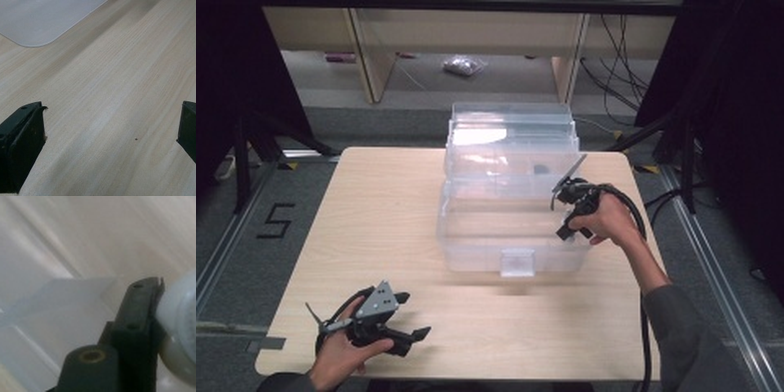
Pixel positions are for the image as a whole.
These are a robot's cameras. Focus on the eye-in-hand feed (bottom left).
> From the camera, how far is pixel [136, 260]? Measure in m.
about 0.188 m
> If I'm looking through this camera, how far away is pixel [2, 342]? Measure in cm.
about 21.6 cm
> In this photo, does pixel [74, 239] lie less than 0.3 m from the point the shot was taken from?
yes
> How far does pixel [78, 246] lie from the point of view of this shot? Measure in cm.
about 19.7 cm
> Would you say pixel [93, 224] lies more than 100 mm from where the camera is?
yes
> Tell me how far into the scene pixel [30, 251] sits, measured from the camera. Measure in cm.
about 20.5 cm
